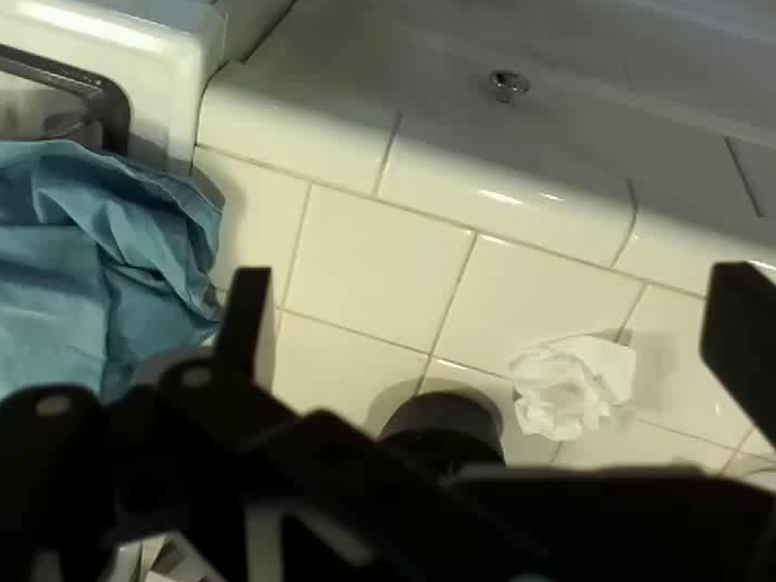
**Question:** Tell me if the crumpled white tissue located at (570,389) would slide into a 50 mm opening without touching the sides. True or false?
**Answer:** False

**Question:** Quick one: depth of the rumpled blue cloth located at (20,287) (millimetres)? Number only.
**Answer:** 512

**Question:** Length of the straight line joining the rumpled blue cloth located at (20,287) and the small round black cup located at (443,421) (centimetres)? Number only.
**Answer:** 30.8

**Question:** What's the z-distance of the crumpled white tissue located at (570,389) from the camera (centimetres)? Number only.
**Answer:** 56.5

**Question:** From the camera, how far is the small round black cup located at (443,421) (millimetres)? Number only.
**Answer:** 587

